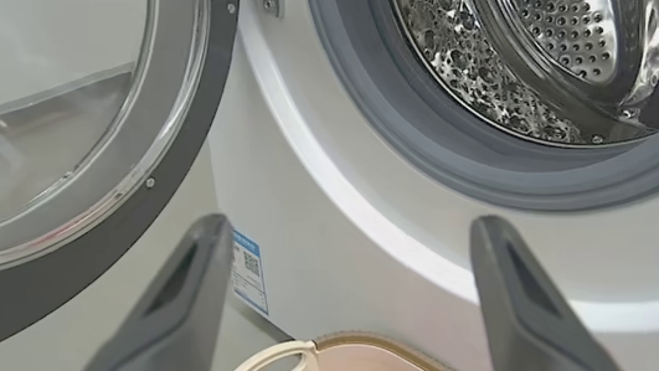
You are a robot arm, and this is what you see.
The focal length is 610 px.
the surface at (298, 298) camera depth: 625 mm.
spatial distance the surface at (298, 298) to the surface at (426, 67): 271 mm.
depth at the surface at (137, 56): 442 mm.
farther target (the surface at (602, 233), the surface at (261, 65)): The surface at (261, 65).
